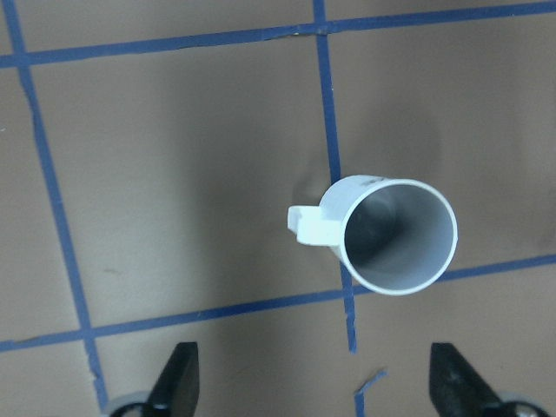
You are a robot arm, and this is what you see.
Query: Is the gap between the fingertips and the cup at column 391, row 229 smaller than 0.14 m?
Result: No
